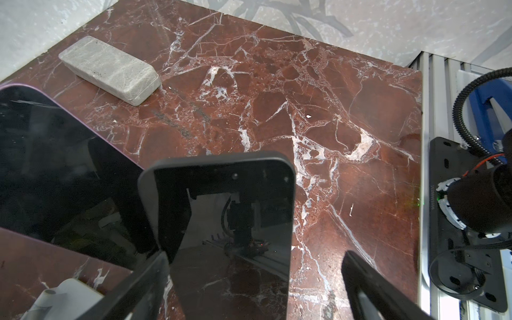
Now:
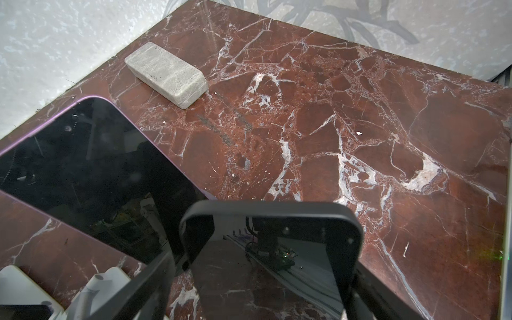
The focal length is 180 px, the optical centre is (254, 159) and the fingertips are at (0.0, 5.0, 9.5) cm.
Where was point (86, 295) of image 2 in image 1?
[36, 313]
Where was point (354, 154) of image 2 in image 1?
[306, 135]
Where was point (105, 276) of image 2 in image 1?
[57, 290]
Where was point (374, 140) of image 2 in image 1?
[321, 122]
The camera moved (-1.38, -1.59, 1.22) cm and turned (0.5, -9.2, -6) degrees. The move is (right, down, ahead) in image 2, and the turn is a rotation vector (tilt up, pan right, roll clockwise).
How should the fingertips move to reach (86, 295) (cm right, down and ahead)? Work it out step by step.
Match in image 1: (36, 313)
Lens distortion: small
Without the rotation = (36, 313) rotated by (-0.5, 9.2, 6) degrees = (83, 272)
Parallax in y = 272 − 295 = -23 px
Pixels from centre = 272 − 159 = 113 px
Depth = (focal length × move down − pixels from centre × move ahead) / parallax = (180 × (-1.59) − 113 × 1.22) / (-23) = (-286.2 − 137.86) / (-23) = -424.06 / (-23) = 18.4 cm
Right of the camera ≈ -17.3 cm
Down from the camera ≈ 13.1 cm
Offset = (right, down, depth) − fingertips = (-17.3, 13.1, 18.4) − (0.0, 5.0, 9.5) = (-17.3, 8.1, 8.9) cm
If I closed now, would that point be between the fingertips? no
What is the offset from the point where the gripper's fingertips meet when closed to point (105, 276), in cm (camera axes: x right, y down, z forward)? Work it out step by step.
Match in image 1: (57, 290)
Lens distortion: small
Without the rotation = (57, 290) rotated by (-0.5, 9.2, 6) degrees = (100, 256)
Parallax in y = 256 − 276 = -20 px
Pixels from centre = 256 − 159 = 97 px
Depth = (focal length × move down − pixels from centre × move ahead) / parallax = (180 × (-1.59) − 97 × 1.22) / (-20) = (-286.2 − 118.34) / (-20) = -404.54 / (-20) = 20.2 cm
Right of the camera ≈ -16.9 cm
Down from the camera ≈ 12.4 cm
Offset = (right, down, depth) − fingertips = (-16.9, 12.4, 20.2) − (0.0, 5.0, 9.5) = (-16.9, 7.4, 10.7) cm
If I closed now, would that point be between the fingertips? no
